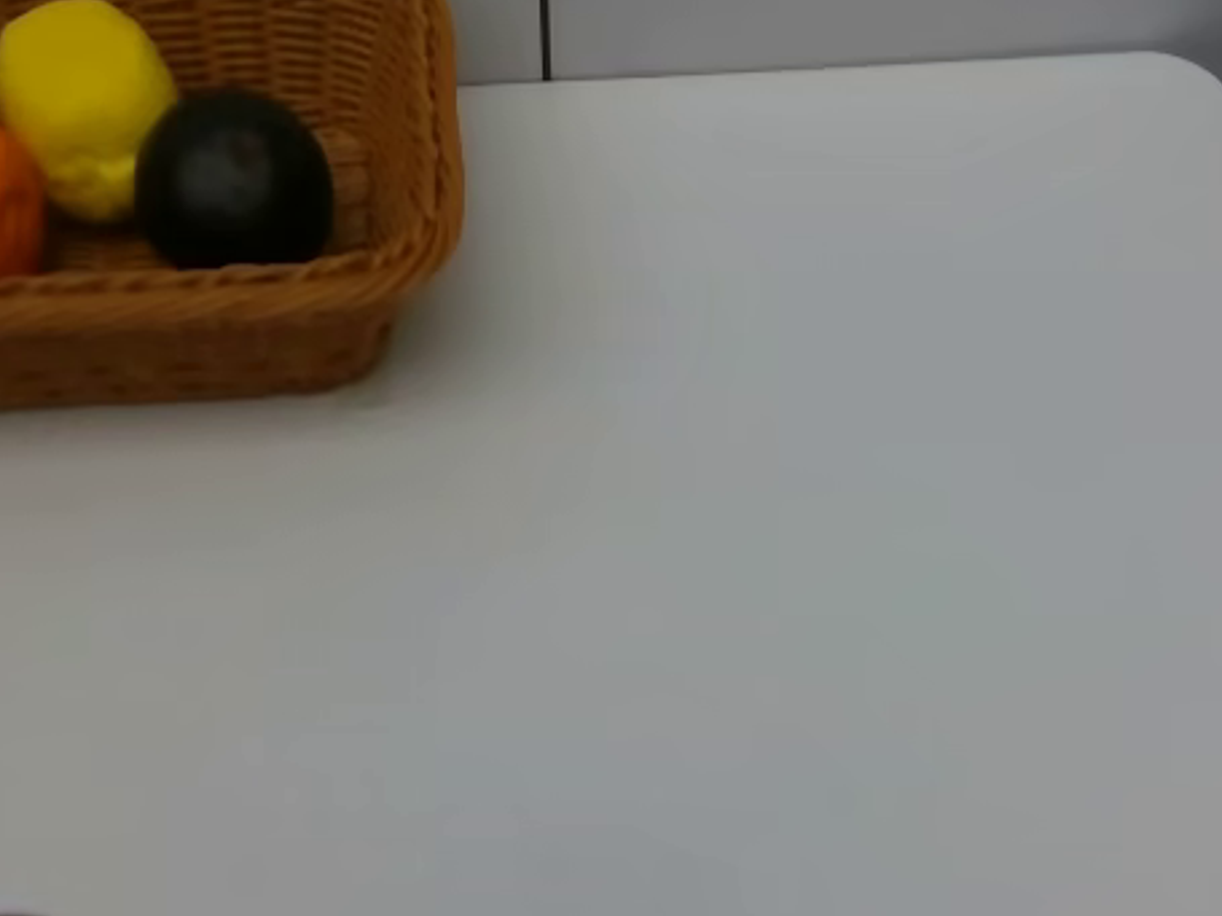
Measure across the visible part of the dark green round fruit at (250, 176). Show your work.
Physical size ≈ 6.0 cm
Edge pixels: (137, 183), (327, 172)
Size in pixels = √((327 − 137)² + (183 − 172)²) = 190 px
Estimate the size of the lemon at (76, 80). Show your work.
Physical size ≈ 6.3 cm
Edge pixels: (32, 12), (133, 168)
Size in pixels = √((133 − 32)² + (168 − 12)²) = 186 px
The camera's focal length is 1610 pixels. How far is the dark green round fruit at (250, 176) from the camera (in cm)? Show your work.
Distance from the camera = focal length × physical size ÷ size in pixels = 1610 × 6.0 ÷ 190 = 50.8 cm
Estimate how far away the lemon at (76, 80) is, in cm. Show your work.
Distance from the camera = focal length × physical size ÷ size in pixels = 1610 × 6.3 ÷ 186 = 54.5 cm
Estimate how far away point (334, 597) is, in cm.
47.5
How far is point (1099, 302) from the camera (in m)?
0.562
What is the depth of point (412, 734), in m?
0.441
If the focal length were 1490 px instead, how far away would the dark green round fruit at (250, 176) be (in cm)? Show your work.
Distance from the camera = focal length × physical size ÷ size in pixels = 1490 × 6.0 ÷ 190 = 47.1 cm
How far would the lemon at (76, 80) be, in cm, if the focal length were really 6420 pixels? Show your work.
Distance from the camera = focal length × physical size ÷ size in pixels = 6420 × 6.3 ÷ 186 = 217.5 cm
